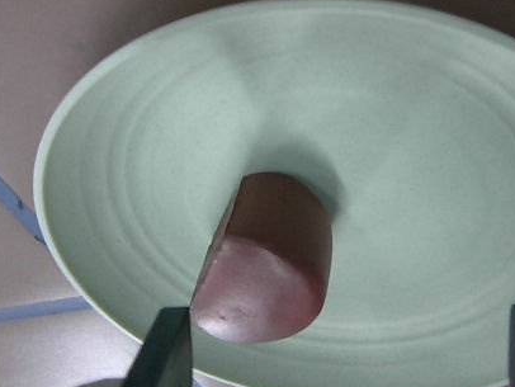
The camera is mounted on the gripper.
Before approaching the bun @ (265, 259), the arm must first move 2.3 centimetres to the left and 1.2 centimetres up.
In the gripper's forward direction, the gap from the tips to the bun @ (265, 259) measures 1.9 centimetres.
